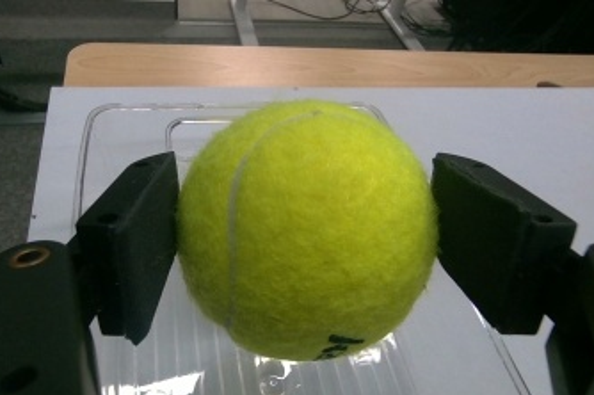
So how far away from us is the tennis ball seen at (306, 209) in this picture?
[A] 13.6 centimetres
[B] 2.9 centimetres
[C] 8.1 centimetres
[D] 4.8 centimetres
C
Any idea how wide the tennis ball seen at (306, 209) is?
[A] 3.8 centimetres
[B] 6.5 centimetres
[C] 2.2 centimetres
B
